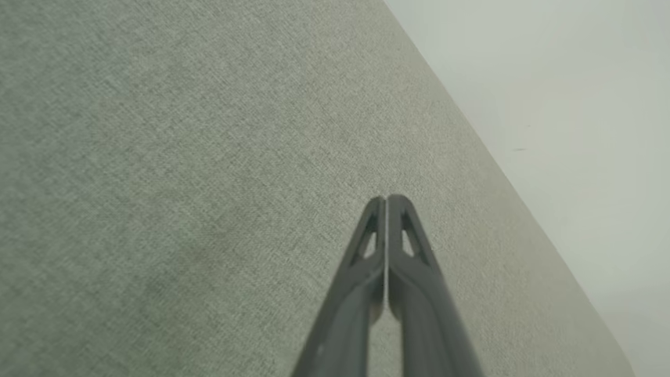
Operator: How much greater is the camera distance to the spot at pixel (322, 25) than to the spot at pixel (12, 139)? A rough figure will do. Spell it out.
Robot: seventeen centimetres
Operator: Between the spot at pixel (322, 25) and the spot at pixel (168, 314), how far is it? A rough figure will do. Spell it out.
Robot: twenty-five centimetres
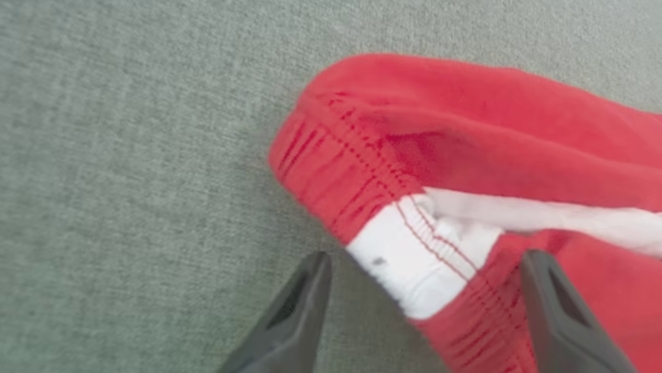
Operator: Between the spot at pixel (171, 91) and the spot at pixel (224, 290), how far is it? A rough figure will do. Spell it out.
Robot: five centimetres
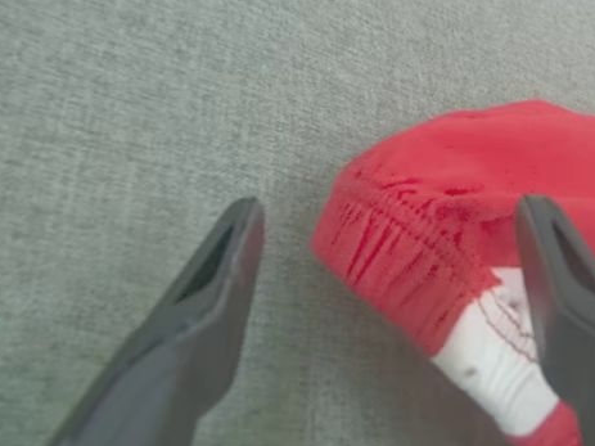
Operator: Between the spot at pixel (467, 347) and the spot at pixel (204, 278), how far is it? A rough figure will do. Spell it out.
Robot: five centimetres
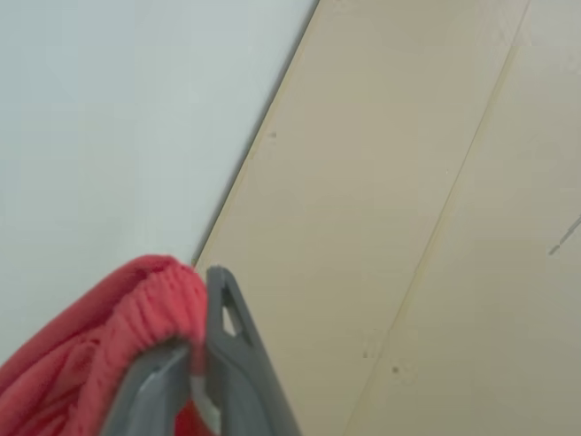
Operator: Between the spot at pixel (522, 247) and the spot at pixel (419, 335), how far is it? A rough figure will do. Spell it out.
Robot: twenty centimetres
